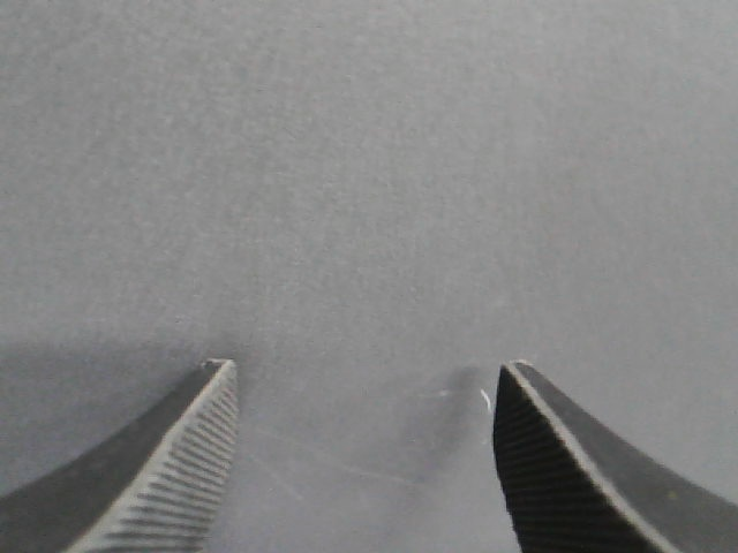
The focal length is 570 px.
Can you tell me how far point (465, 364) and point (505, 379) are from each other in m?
0.025

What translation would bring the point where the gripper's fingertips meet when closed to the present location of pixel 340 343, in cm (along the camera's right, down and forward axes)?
(-0.6, -1.1, 0.8)

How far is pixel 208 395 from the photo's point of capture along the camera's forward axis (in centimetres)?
9.9

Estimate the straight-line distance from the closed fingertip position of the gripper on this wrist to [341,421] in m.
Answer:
0.014

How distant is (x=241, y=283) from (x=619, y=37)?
4.77 inches

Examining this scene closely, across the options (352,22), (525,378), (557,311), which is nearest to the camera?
(525,378)

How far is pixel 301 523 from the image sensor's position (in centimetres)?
13.1

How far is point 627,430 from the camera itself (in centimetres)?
15.6

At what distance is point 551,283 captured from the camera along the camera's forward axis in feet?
0.493

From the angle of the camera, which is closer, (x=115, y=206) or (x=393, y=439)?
(x=115, y=206)

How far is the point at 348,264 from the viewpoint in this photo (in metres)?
0.128

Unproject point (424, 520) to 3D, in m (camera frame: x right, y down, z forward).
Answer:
(0.014, 0.065, 0.144)

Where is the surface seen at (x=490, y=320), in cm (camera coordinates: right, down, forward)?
(3.0, 1.5, 13.9)

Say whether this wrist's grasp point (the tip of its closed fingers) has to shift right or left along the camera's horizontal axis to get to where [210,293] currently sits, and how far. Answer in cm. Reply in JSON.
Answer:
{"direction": "left", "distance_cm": 3.3}

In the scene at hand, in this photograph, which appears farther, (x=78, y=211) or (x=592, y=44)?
(x=592, y=44)

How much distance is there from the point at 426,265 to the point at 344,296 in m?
0.021

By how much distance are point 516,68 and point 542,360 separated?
7.4 centimetres

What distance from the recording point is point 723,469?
177mm

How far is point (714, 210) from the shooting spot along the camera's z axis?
171 mm

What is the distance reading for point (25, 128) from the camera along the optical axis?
10.7cm

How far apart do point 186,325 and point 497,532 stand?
0.307 ft

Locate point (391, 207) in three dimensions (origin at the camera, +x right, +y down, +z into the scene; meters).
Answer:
(0.005, -0.012, 0.131)

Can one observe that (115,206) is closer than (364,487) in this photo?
Yes

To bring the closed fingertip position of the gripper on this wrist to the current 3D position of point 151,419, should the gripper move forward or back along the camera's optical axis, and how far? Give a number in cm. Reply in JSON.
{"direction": "back", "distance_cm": 3.2}

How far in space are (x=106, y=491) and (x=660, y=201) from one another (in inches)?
6.07

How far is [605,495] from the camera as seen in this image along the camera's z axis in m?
0.072

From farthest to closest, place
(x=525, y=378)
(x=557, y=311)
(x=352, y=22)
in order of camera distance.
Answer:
(x=557, y=311)
(x=352, y=22)
(x=525, y=378)
